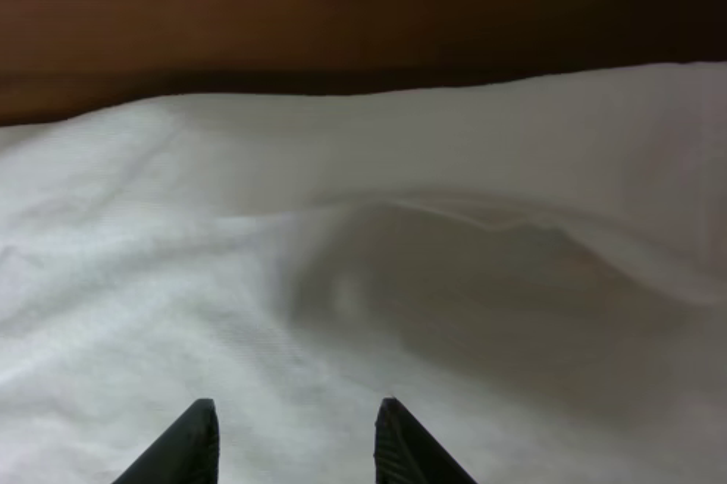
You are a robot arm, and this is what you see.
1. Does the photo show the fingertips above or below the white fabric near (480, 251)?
below
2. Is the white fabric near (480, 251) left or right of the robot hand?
right
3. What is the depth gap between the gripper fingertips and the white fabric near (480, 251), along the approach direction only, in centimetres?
3 centimeters
